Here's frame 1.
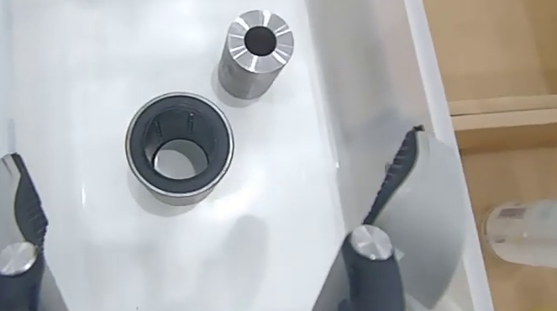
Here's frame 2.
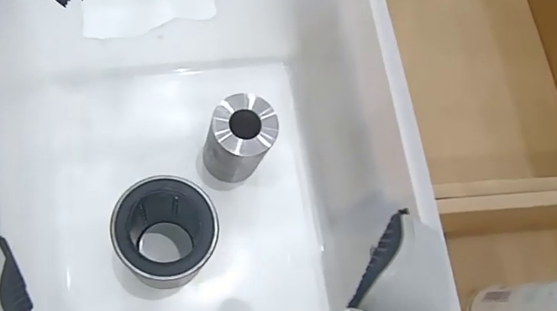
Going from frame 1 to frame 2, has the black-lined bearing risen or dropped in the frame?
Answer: dropped
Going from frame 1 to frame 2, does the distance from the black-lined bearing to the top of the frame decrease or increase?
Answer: increase
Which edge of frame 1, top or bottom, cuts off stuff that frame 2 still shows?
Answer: top
